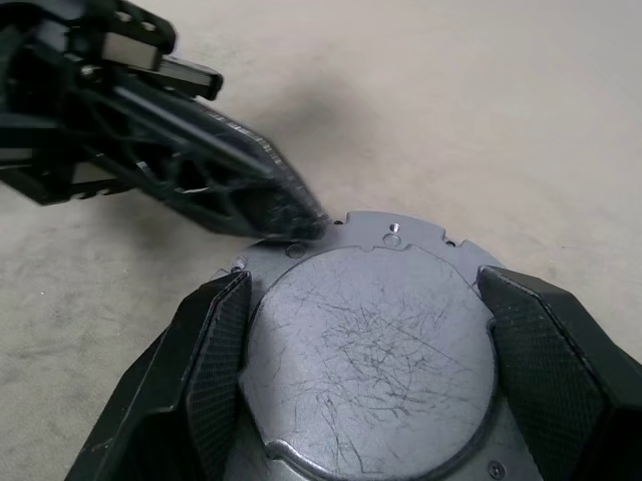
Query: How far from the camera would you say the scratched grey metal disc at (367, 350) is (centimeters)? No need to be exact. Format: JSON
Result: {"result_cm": 9}
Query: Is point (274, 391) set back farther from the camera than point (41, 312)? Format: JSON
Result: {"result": false}
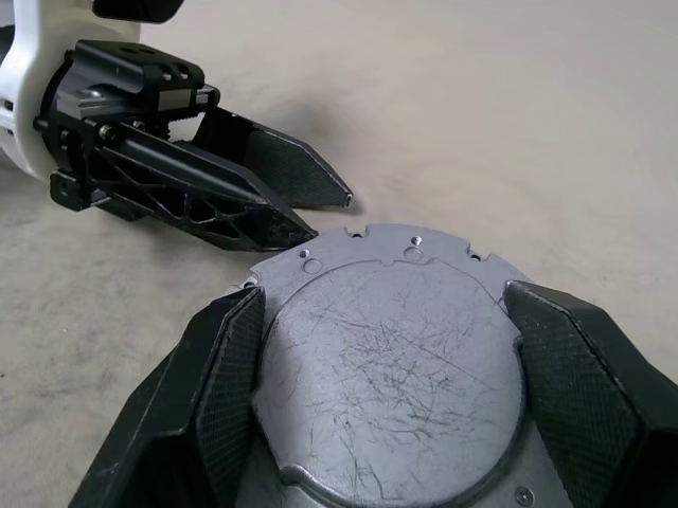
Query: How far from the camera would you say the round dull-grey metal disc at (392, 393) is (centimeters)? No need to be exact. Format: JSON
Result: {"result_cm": 8}
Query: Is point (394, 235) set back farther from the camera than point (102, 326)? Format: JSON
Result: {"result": false}
